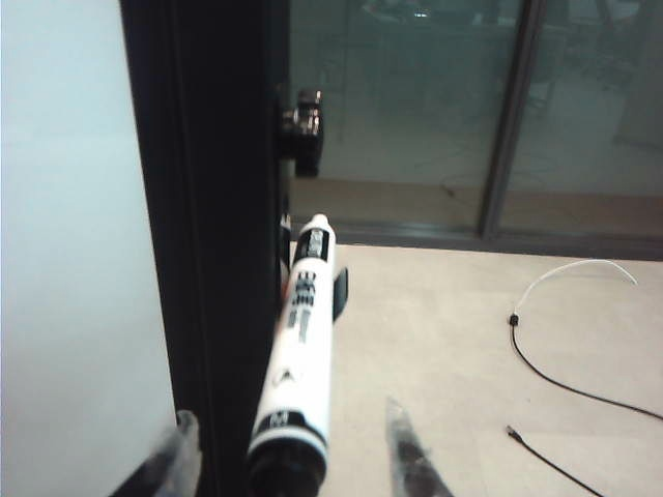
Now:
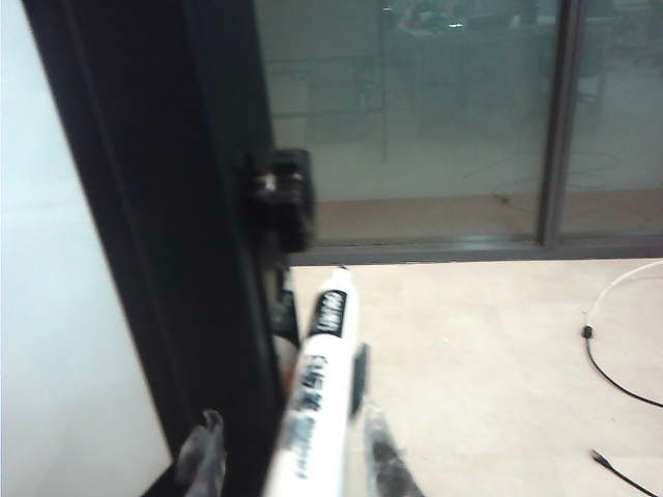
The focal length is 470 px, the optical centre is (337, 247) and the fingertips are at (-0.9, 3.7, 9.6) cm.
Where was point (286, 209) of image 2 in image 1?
[307, 140]
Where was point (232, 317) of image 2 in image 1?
[255, 223]
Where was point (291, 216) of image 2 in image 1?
[311, 146]
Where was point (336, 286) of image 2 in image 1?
[318, 226]
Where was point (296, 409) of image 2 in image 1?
[294, 304]
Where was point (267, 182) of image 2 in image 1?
[294, 117]
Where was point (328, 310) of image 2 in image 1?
[315, 241]
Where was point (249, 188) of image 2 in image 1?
[278, 122]
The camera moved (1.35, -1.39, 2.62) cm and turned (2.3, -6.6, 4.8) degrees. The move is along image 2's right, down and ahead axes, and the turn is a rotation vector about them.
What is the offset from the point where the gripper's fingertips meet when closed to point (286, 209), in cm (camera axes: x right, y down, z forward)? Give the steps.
Same point in image 1: (307, 140)
Lens distortion: small
Without the rotation = (307, 140) rotated by (-2.3, 6.6, -4.8) degrees = (353, 160)
Parallax in x = 353 - 286 = 67 px
Pixels from centre = 353 - 337 = 16 px
Depth = (focal length * move right - pixels from centre * move ahead) / parallax = (470 * 1.35 - 16 * 2.62) / 67 = (634.5 - 41.92) / 67 = 592.58 / 67 = 8.8 cm
Right of the camera = (x - centre x) * depth / focal length = (286 - 337) * 8.8 / 470 = -1.0 cm
Down from the camera = (y - centre y) * depth / focal length = (209 - 247) * 8.8 / 470 = -0.7 cm
From the fingertips = (right, down, depth) - fingertips = (-1.0, -0.7, 8.8) - (-0.9, 3.7, 9.6) = (-0.1, -4.4, -0.8) cm
Is that point where the fingertips would close? no
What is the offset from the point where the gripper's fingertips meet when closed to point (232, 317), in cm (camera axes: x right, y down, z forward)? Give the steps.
Same point in image 1: (255, 223)
Lens distortion: small
Without the rotation = (255, 223) rotated by (-2.3, 6.6, -4.8) degrees = (309, 247)
Parallax in x = 309 - 232 = 77 px
Pixels from centre = 309 - 337 = -28 px
Depth = (focal length * move right - pixels from centre * move ahead) / parallax = (470 * 1.35 - (-28) * 2.62) / 77 = (634.5 - (-73.36)) / 77 = 707.86 / 77 = 9.2 cm
Right of the camera = (x - centre x) * depth / focal length = (232 - 337) * 9.2 / 470 = -2.1 cm
Down from the camera = (y - centre y) * depth / focal length = (317 - 247) * 9.2 / 470 = 1.4 cm
From the fingertips = (right, down, depth) - fingertips = (-2.1, 1.4, 9.2) - (-0.9, 3.7, 9.6) = (-1.2, -2.3, -0.4) cm
Is that point where the fingertips would close? no
